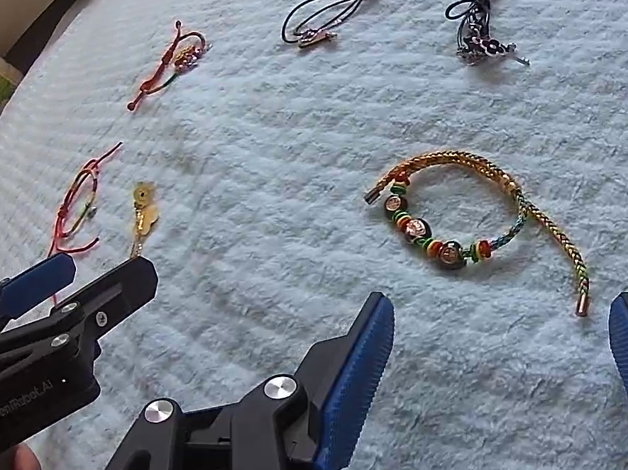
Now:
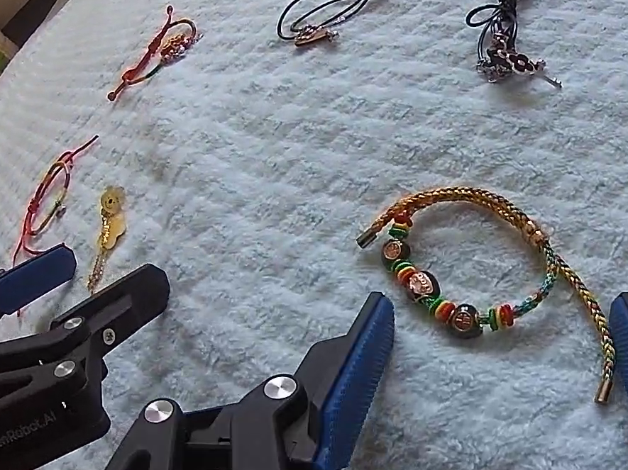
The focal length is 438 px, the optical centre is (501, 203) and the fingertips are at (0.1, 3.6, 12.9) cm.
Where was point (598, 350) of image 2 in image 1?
[565, 273]
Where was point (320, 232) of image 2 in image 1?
[332, 197]
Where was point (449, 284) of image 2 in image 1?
[439, 229]
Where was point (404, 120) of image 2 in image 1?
[398, 102]
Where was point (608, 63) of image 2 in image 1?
[571, 41]
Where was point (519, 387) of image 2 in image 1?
[498, 305]
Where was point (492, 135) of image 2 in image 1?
[471, 108]
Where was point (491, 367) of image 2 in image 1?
[474, 290]
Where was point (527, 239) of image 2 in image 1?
[503, 190]
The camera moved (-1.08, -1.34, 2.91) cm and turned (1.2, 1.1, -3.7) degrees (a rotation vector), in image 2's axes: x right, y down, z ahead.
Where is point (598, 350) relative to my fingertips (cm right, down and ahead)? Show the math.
Same point in image 1: (565, 273)
Lens distortion: too large to triangulate
Depth ≈ 11.5 cm
Right of the camera ≈ 2.7 cm
Down from the camera ≈ 4.1 cm
Offset = (right, down, depth) - fingertips = (2.7, 4.1, 11.5) - (0.1, 3.6, 12.9) = (2.6, 0.5, -1.4) cm
Is that point where the fingertips would close? maybe
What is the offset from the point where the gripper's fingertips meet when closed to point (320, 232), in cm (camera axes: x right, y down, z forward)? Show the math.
Same point in image 1: (332, 197)
Lens distortion: too large to triangulate
Depth ≈ 14.0 cm
Right of the camera ≈ -6.2 cm
Down from the camera ≈ 1.0 cm
Offset = (right, down, depth) - fingertips = (-6.2, 1.0, 14.0) - (0.1, 3.6, 12.9) = (-6.3, -2.6, 1.1) cm
Is that point where the fingertips would close? no
